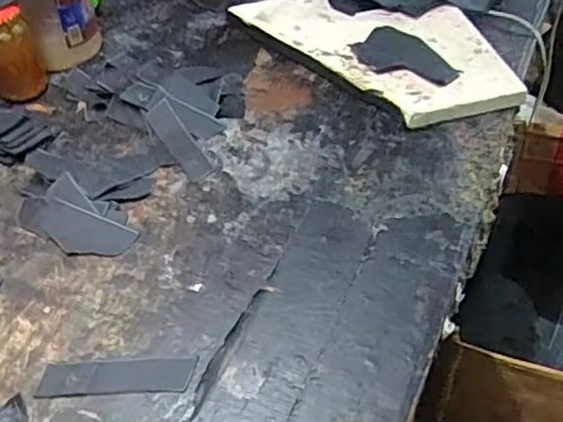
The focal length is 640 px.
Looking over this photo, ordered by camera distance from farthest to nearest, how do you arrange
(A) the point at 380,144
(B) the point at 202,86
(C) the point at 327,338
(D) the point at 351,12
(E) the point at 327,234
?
(D) the point at 351,12, (B) the point at 202,86, (A) the point at 380,144, (E) the point at 327,234, (C) the point at 327,338

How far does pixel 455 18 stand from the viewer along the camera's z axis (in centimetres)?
78.8

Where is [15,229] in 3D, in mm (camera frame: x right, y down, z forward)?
(-258, 18, 622)

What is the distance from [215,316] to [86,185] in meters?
0.21

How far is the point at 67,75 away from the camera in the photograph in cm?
79.3

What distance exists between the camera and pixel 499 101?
68.4 centimetres

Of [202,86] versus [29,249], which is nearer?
[29,249]

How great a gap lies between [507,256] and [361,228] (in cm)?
38.1

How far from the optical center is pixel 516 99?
0.69m

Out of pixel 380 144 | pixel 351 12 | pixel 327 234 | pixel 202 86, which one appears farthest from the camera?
pixel 351 12

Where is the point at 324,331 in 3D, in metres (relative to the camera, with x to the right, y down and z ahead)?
(0.034, 0.096, 0.508)

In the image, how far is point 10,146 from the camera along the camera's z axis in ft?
2.26

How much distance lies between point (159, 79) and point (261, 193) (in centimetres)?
21.8

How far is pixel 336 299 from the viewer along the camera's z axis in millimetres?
530

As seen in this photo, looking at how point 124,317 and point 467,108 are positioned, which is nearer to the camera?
point 124,317

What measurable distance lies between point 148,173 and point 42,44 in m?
0.26

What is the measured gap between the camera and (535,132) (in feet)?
2.61

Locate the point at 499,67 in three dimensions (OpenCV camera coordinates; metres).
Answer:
(0.245, -0.162, 0.720)

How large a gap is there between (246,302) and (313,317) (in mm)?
57

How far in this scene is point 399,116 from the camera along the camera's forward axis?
2.257 feet

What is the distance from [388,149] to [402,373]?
26.8 cm

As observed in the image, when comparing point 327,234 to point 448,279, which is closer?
point 448,279

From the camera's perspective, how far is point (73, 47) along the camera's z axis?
0.82m
